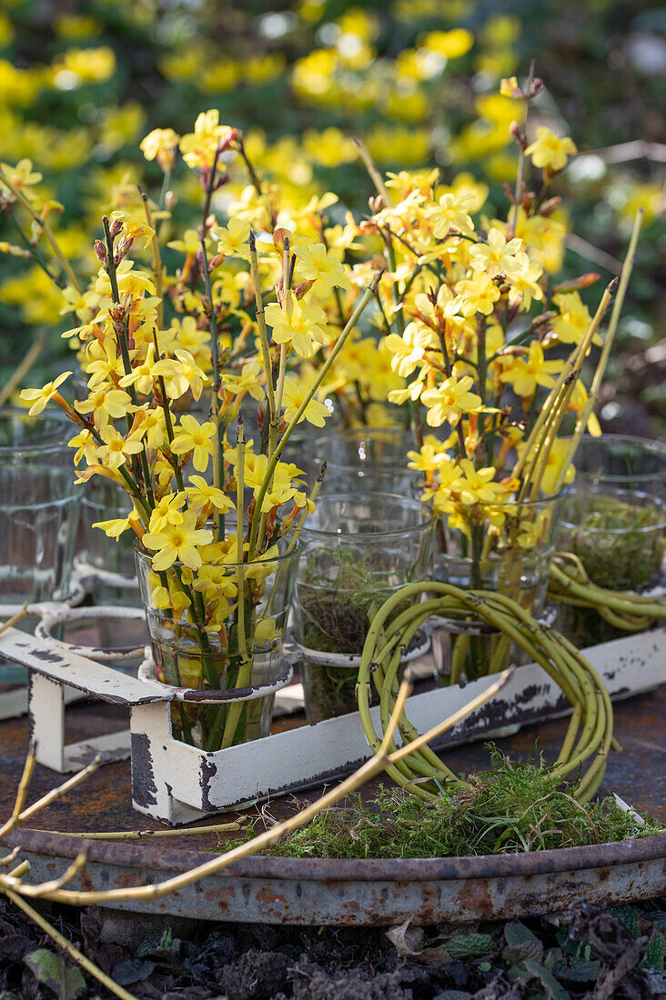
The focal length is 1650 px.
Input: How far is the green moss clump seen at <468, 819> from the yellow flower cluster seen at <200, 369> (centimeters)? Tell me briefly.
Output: I get 19.7 centimeters.
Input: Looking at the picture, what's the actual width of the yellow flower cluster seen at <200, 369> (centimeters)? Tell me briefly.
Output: About 13.7 centimeters.
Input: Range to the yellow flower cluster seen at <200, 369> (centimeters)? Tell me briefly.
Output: Approximately 60.7 centimeters.
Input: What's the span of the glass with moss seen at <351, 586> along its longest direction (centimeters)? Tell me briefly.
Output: I'd say 9.8 centimeters.
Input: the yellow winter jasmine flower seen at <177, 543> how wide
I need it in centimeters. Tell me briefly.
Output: 2.2 centimeters
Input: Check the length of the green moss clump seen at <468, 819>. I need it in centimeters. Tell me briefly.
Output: I make the green moss clump seen at <468, 819> about 15.4 centimeters.
